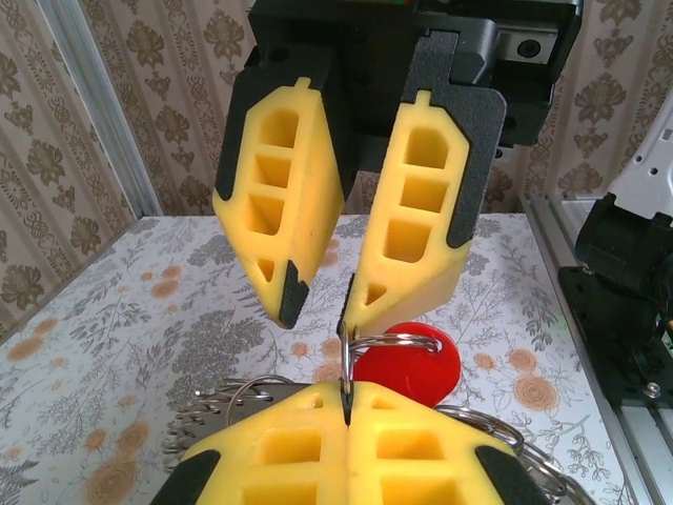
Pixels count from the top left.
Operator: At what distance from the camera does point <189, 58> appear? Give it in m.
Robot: around 0.669 metres
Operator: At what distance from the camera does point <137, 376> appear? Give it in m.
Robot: around 0.466 metres
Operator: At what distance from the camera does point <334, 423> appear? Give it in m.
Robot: around 0.072 metres
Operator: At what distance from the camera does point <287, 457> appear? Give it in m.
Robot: around 0.073 metres
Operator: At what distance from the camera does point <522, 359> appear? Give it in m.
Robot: around 0.426 metres
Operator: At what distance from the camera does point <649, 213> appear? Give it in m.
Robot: around 0.340 metres
